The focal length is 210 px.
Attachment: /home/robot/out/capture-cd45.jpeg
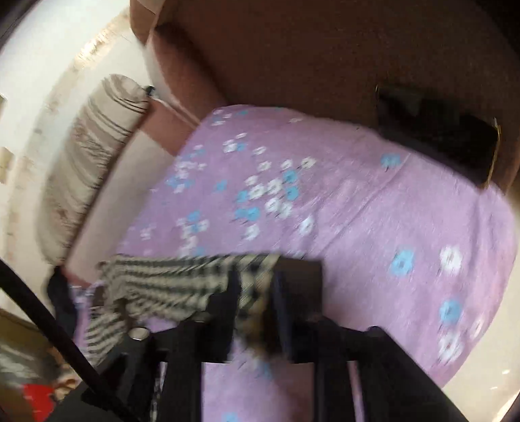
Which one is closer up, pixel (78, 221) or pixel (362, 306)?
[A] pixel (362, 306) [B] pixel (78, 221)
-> A
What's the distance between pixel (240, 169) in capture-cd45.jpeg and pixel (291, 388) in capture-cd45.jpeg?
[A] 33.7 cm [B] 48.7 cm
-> A
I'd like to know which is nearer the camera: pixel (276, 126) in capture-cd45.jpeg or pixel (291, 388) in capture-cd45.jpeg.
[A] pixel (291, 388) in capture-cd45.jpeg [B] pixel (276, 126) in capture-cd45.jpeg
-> A
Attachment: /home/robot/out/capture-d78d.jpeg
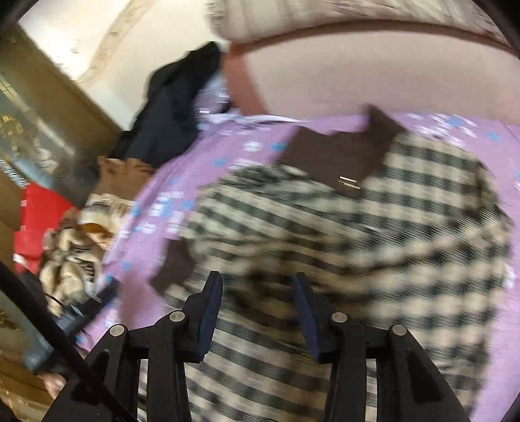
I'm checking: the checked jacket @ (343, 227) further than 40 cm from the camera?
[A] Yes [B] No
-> B
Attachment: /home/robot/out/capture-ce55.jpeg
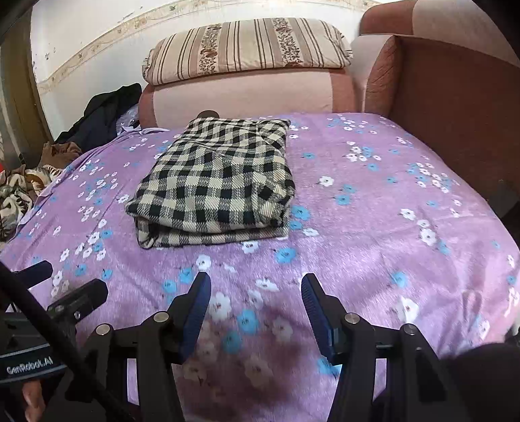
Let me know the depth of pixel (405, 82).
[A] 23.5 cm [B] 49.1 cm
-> B
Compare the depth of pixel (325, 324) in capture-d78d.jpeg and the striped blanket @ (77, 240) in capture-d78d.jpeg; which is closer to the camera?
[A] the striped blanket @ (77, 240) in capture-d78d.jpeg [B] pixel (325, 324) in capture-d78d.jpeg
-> B
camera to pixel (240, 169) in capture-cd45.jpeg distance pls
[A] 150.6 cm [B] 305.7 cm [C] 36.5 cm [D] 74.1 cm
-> C
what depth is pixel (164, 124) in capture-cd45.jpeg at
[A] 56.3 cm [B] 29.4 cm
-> A
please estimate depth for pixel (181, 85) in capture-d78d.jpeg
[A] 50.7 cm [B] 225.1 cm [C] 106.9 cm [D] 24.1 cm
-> A
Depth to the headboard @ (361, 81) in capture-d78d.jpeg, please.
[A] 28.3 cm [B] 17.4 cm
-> A
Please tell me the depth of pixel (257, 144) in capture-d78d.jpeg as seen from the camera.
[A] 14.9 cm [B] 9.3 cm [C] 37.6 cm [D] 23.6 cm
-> C
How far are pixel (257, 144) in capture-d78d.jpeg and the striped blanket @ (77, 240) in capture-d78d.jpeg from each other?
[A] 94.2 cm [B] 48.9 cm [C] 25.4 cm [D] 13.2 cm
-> B
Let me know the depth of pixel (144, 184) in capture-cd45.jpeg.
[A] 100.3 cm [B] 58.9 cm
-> B
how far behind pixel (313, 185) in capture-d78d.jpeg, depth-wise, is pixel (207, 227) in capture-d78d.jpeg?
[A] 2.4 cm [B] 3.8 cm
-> B
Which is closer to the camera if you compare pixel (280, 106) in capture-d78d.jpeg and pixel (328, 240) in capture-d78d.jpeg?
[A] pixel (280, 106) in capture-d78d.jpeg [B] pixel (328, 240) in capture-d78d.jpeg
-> B
